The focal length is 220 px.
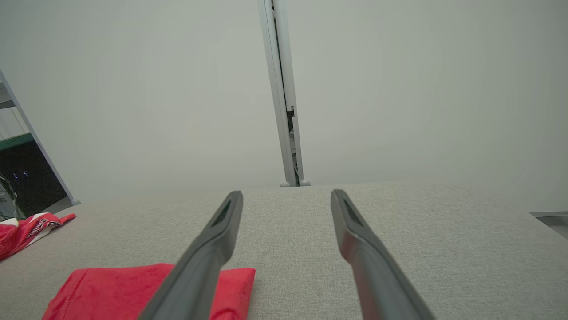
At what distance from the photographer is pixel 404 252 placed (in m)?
0.270

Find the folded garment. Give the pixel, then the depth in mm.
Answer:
(133, 288), 220 mm

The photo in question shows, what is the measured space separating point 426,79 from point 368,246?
2.288ft

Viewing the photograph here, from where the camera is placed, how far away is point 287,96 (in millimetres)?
669

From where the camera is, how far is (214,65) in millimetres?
645

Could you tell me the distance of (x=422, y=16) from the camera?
53.4cm

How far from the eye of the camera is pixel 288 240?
1.022 ft

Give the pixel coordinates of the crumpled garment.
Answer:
(26, 228)

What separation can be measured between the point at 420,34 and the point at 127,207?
836 mm

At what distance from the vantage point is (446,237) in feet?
0.937

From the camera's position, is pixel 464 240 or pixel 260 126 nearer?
pixel 464 240

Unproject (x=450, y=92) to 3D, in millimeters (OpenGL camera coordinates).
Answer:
(461, 236, -596)

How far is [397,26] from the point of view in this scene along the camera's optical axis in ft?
1.807

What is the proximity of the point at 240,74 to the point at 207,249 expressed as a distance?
0.672 meters

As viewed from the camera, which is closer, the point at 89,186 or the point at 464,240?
the point at 464,240

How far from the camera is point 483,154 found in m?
0.652

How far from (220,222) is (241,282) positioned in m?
0.162

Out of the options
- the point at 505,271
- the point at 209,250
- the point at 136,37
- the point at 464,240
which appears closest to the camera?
the point at 209,250

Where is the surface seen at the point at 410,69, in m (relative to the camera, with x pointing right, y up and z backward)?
(0.344, 0.295, -0.588)
